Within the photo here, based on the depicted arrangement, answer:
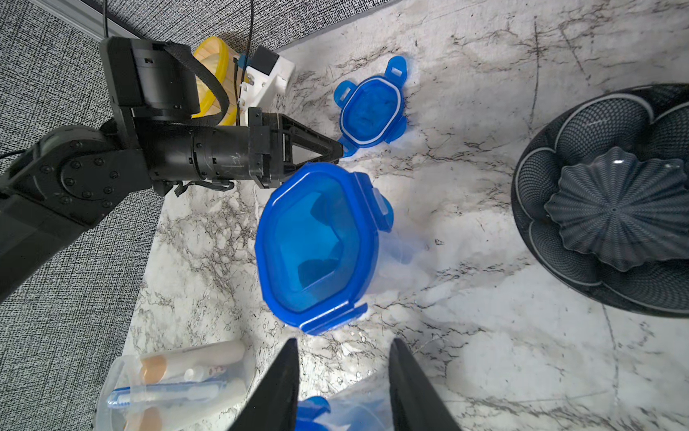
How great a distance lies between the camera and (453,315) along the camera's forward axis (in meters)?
0.229

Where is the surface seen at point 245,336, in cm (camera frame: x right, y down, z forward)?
(-14.3, 16.3, 37.6)

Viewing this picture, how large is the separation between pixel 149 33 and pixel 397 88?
64.0 cm

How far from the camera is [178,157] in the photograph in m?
0.246

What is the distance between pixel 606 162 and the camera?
175mm

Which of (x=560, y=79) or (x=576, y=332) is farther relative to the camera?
(x=560, y=79)

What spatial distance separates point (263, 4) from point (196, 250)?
1.410 feet

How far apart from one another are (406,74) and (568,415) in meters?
0.313

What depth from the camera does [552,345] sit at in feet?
0.620

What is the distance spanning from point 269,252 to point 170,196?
59.0cm

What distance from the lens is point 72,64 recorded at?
1.737 feet

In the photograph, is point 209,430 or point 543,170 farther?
point 209,430

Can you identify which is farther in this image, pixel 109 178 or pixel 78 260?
pixel 78 260

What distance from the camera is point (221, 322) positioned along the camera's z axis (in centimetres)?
41.1

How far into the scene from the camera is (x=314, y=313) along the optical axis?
13.4 cm

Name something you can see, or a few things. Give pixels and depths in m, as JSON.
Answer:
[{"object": "dark grey flower-shaped dish", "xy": [619, 200], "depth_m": 0.172}]

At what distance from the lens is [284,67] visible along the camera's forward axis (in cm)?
28.1

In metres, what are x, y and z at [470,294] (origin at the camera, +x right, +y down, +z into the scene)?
(0.109, 0.064, 0.224)
